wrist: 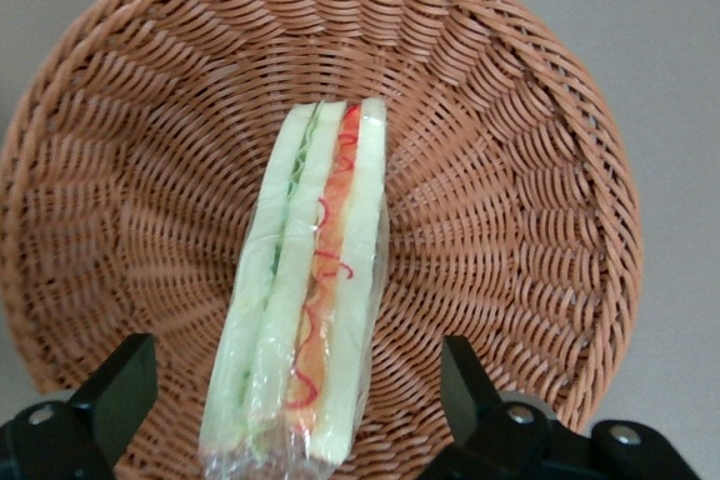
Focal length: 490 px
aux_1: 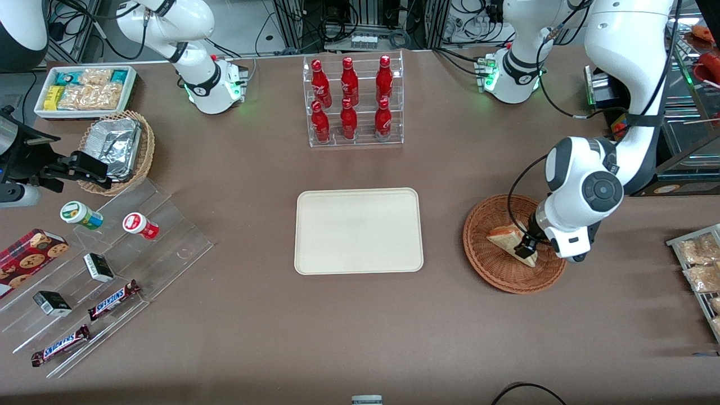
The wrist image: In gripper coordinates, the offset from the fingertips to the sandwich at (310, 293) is 0.002 m to the right, 0.014 m up and 0.009 m forward.
